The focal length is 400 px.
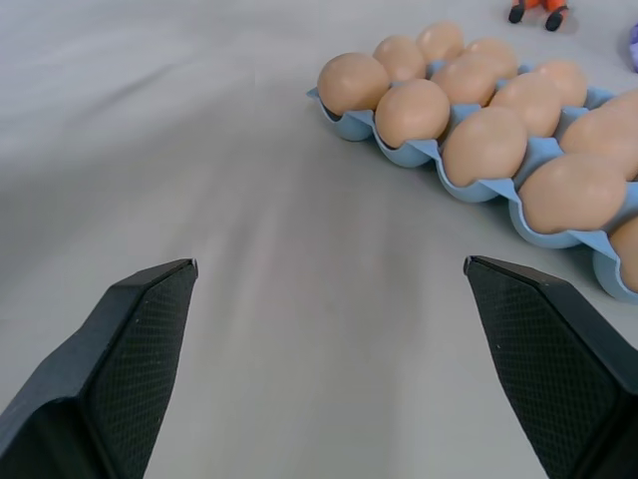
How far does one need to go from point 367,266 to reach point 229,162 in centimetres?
11.9

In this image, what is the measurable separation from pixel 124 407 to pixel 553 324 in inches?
2.89

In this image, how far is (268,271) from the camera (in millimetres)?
197

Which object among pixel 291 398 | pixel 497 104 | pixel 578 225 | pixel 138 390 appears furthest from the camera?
pixel 497 104

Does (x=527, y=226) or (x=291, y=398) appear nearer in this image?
(x=291, y=398)

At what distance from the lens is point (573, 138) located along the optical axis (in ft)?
0.728

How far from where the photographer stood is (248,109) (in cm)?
30.0

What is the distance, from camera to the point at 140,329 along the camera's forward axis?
0.224 feet

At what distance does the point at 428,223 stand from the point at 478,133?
55 millimetres

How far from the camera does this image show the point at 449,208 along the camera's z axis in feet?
0.756

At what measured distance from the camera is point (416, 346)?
16.5cm

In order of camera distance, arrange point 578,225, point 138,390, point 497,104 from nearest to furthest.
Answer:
point 138,390 < point 578,225 < point 497,104

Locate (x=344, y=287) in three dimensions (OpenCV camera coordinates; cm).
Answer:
(1.5, 2.4, 19.0)

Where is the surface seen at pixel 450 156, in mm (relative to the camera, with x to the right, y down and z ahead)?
(76, -46, 220)

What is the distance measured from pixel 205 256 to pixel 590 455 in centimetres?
17.6

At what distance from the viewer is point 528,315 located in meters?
0.075

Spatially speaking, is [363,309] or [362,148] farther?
[362,148]

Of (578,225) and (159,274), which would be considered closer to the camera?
(159,274)

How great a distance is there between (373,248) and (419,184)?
2.54 inches

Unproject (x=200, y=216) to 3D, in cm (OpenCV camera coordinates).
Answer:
(-6.4, -1.3, 22.4)

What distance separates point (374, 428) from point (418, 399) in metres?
0.020

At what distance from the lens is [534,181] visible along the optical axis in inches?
8.14

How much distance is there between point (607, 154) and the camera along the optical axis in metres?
0.210
